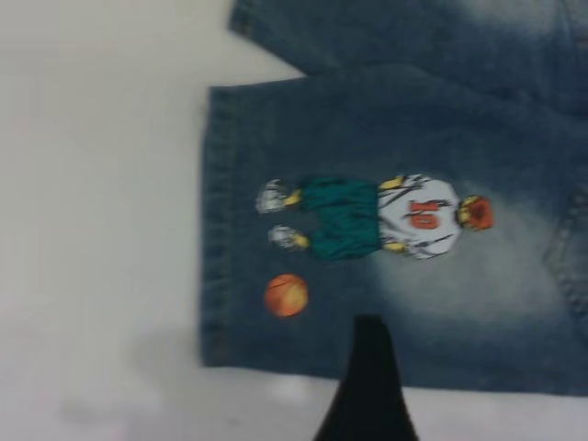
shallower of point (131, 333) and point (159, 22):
point (131, 333)
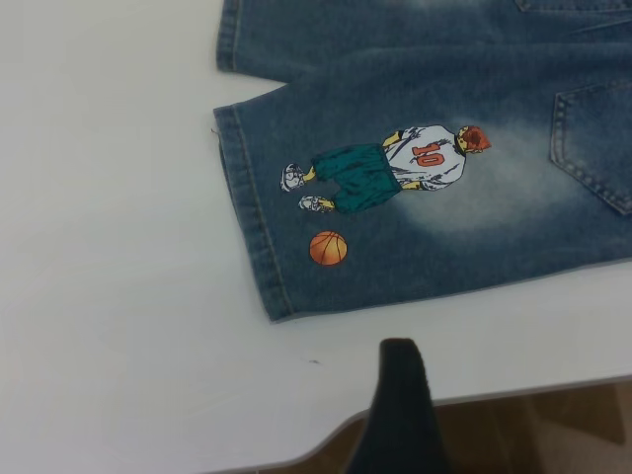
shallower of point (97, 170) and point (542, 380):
point (542, 380)
